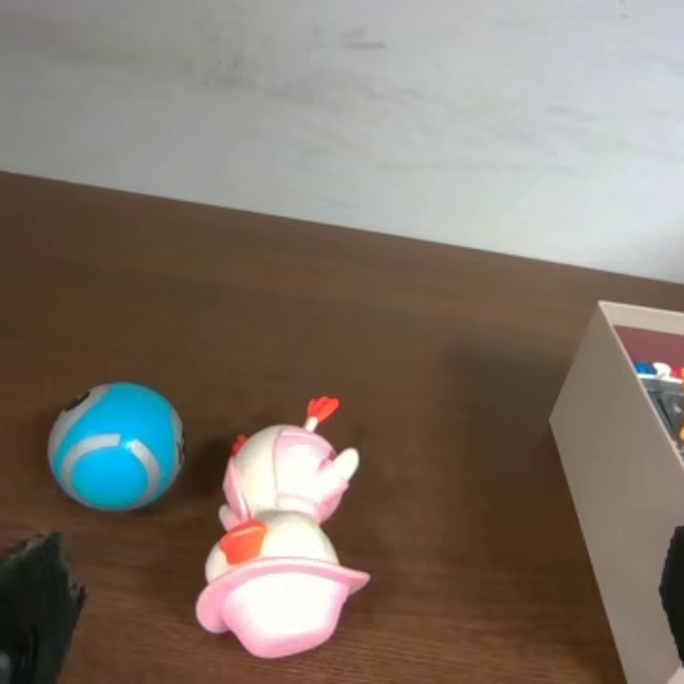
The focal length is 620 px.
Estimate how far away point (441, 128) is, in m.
0.571
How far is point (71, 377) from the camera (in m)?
0.372
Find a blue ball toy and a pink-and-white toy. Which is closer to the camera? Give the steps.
Blue ball toy: at (118, 434), depth ≈ 26.5 cm
Pink-and-white toy: at (280, 588), depth ≈ 22.7 cm
Depths: 22.7 < 26.5
Closer: pink-and-white toy
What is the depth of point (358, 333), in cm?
46.3
